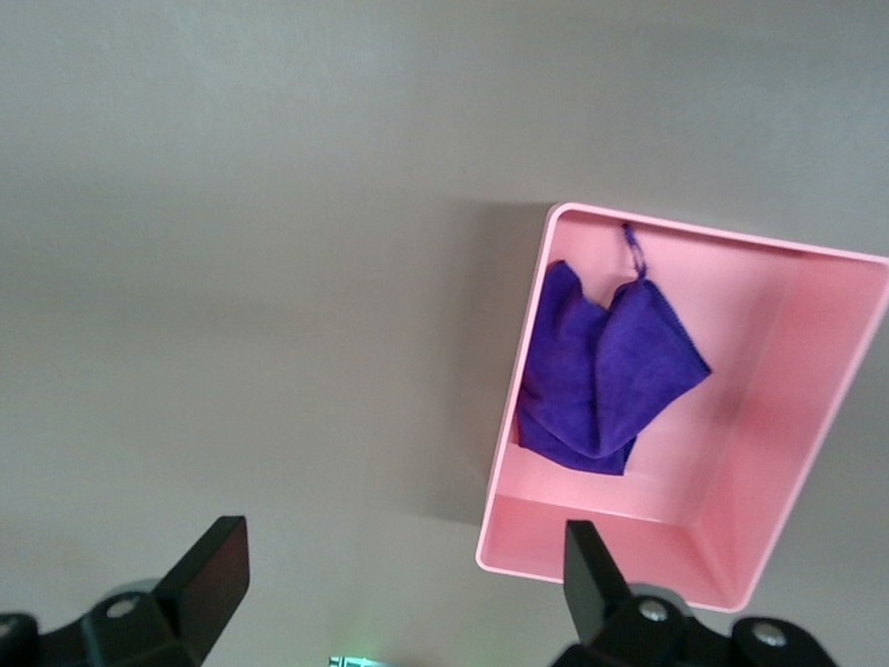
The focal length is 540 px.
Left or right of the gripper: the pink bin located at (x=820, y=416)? Pretty sure it's right.
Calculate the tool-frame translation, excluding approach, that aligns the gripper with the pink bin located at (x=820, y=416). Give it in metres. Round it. Move 0.30 m right and 0.03 m down.
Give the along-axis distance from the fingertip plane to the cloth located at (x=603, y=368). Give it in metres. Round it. Approximately 0.31 m.
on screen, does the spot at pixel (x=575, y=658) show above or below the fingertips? The spot at pixel (x=575, y=658) appears below the fingertips in the frame.
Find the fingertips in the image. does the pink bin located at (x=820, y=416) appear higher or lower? The pink bin located at (x=820, y=416) is higher in the image.
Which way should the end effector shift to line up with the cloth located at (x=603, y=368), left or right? The answer is right.
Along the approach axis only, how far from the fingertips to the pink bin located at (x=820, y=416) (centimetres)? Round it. 25 cm or so.
